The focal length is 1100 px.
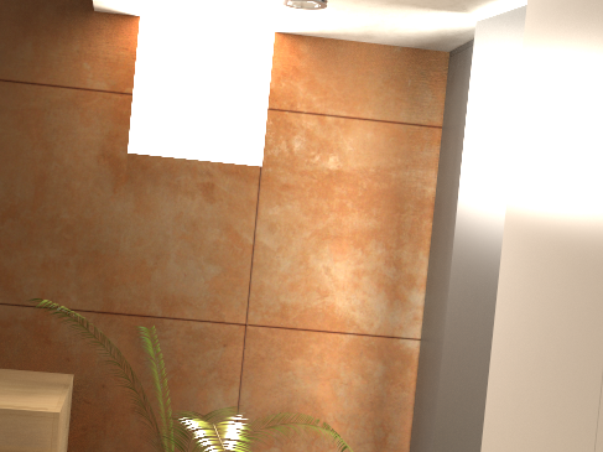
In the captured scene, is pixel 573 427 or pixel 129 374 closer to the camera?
pixel 573 427

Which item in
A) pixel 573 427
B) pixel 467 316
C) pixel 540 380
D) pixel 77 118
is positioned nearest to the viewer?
pixel 573 427

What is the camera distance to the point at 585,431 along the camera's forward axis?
2.70 m

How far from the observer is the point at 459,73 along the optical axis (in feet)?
15.9

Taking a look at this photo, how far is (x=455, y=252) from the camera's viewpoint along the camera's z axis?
4.20 metres

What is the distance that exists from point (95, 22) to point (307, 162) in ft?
3.67

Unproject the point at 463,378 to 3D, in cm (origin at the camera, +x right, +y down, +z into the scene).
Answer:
(59, 56, 404)

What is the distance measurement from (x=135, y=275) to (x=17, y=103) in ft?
2.98

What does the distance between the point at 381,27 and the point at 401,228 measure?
928 millimetres

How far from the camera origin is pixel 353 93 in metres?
4.99

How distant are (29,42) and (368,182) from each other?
63.9 inches

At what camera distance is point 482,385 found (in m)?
3.90

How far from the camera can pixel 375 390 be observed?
501 cm

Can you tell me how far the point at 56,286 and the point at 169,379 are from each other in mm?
649

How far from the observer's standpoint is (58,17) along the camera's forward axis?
15.7 ft

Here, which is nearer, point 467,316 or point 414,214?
point 467,316

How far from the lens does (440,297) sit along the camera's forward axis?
4796 millimetres

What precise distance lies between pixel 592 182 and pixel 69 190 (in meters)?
2.64

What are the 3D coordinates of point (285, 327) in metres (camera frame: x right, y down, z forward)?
(-0.07, 0.46, 4.95)

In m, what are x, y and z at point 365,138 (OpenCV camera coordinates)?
(0.29, -0.39, 5.00)

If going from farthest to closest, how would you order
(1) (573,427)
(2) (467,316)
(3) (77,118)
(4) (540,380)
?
(3) (77,118), (2) (467,316), (4) (540,380), (1) (573,427)

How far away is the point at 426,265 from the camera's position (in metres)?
5.05

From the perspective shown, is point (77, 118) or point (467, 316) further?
point (77, 118)
